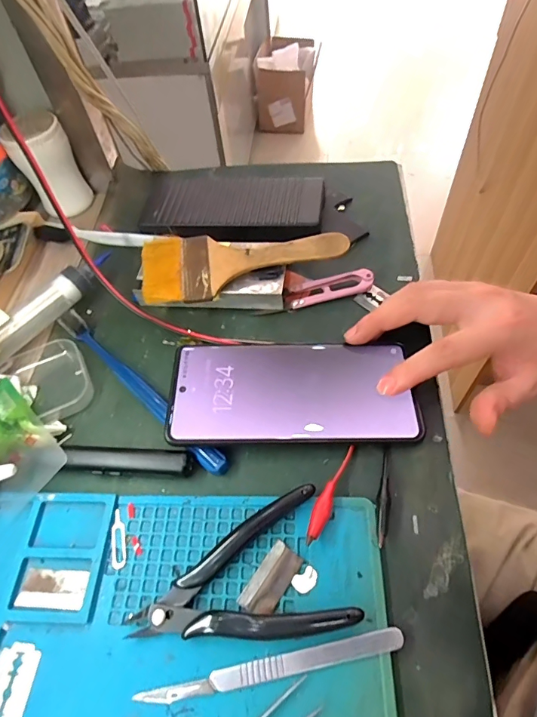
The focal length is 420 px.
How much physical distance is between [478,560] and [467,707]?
0.861 ft

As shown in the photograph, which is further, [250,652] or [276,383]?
[276,383]

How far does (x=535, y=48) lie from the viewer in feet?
2.322

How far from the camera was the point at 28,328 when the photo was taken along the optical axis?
12.70 inches

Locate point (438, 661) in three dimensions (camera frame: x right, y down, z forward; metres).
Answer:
(0.085, 0.151, 0.211)

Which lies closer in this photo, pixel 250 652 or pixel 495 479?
pixel 250 652

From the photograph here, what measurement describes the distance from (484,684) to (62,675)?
8.38 inches

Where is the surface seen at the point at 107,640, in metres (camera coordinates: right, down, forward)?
(-0.086, 0.150, 0.226)

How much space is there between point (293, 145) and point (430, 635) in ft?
6.605

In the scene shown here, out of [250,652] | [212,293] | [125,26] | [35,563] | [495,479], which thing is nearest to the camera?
[250,652]

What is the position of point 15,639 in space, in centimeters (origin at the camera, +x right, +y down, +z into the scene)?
(-13.7, 15.2, 22.9)

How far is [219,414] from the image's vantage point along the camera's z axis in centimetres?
27.6

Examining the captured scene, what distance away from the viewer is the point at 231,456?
281 mm

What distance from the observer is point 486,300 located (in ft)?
0.915

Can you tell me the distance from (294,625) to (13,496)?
19.0cm

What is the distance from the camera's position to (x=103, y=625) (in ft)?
0.754

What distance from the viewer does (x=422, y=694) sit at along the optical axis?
0.204 m

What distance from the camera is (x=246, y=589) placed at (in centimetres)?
23.4

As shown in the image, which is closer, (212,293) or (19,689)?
(19,689)

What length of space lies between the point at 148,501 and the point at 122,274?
220 millimetres

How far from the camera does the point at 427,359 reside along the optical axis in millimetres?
267

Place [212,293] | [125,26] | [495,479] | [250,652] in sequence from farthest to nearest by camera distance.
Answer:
[495,479], [125,26], [212,293], [250,652]

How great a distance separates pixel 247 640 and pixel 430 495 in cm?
13.0
